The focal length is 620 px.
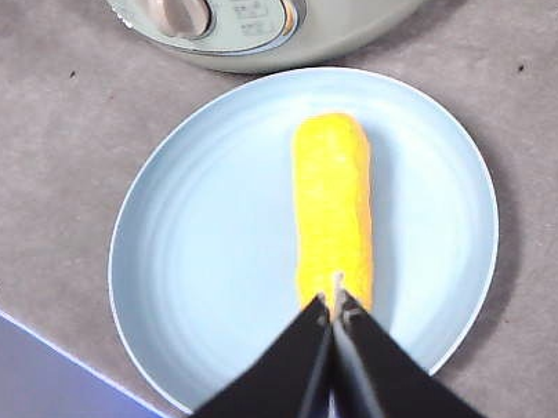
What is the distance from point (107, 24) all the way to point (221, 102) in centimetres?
15.1

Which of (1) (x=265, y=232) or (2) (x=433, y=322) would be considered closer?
(2) (x=433, y=322)

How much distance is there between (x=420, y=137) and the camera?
1.090ft

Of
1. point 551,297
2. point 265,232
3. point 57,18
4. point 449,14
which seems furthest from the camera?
point 57,18

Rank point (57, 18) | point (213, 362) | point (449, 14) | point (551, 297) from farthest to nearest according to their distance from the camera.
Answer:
point (57, 18)
point (449, 14)
point (213, 362)
point (551, 297)

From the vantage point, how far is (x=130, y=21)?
365 millimetres

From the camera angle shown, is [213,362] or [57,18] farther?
[57,18]

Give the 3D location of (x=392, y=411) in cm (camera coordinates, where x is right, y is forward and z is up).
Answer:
(1.5, 8.3, -2.7)

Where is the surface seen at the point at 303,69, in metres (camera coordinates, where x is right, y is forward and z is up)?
(0.014, 0.361, 0.082)

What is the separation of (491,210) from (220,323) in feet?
0.48

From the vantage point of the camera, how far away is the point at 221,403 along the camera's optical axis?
8.7cm

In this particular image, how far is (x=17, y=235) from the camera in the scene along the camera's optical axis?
15.57 inches

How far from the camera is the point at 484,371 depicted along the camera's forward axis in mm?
280

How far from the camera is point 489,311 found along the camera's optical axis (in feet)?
0.96

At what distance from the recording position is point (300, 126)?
13.00 inches

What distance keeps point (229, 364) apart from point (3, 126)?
24.8cm

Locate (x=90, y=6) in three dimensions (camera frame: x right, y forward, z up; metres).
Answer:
(-0.141, 0.479, 0.153)

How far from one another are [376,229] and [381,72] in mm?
109

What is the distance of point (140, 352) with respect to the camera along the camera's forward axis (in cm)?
31.2

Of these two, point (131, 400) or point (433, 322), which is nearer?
point (433, 322)

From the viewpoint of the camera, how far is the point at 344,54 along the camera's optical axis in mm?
386

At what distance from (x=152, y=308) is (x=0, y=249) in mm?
122

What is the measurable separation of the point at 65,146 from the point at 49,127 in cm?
2.4
